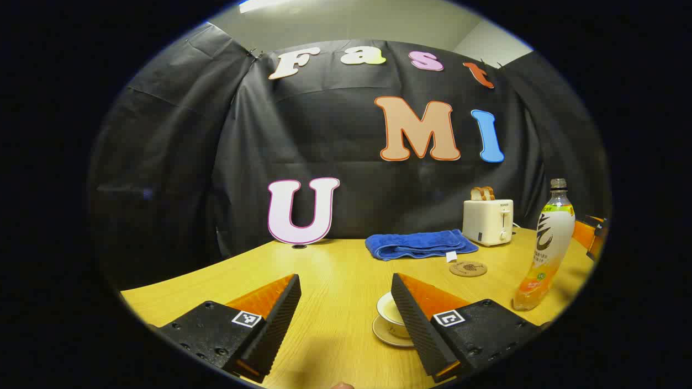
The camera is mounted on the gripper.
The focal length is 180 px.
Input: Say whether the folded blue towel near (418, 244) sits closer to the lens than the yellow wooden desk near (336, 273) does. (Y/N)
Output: N.
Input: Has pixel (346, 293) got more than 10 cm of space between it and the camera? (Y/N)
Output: Y.
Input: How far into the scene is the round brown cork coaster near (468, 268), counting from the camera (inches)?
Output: 11.1 in.
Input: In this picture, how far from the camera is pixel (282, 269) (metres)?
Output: The camera is 0.366 m from pixel (282, 269).
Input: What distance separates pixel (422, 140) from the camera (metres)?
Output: It's 0.614 m away.
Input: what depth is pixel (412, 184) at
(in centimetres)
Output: I'd say 63.9 cm.
